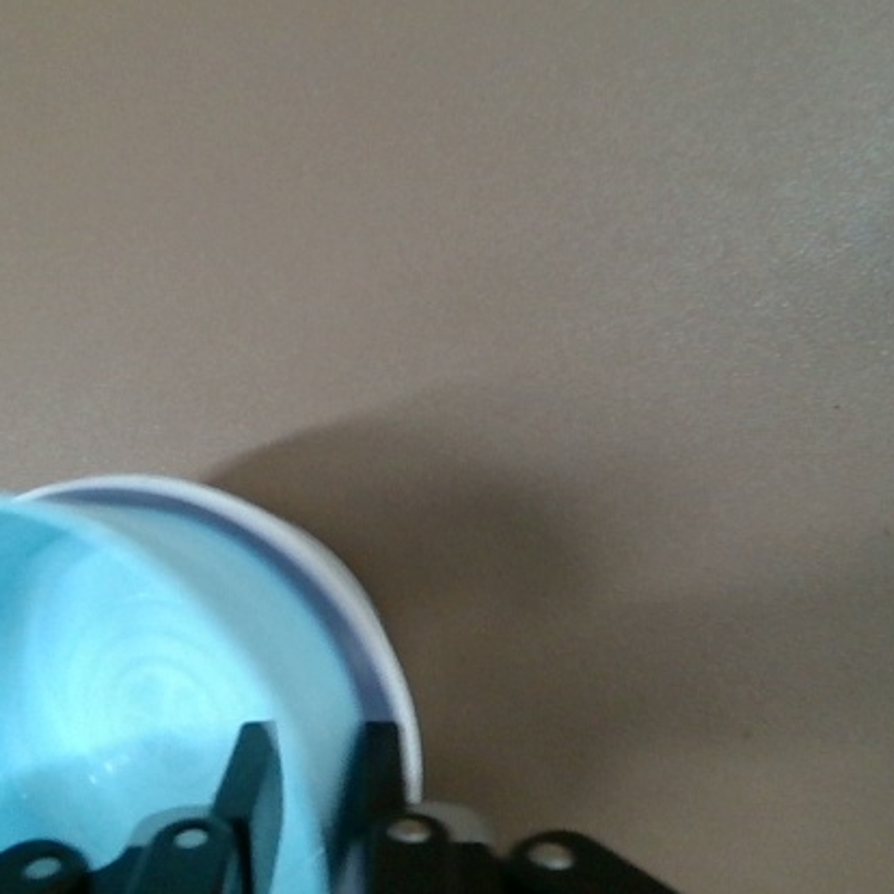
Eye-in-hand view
In the left-right direction, the blue bowl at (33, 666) is displaced from the claw by 73 mm to the left.
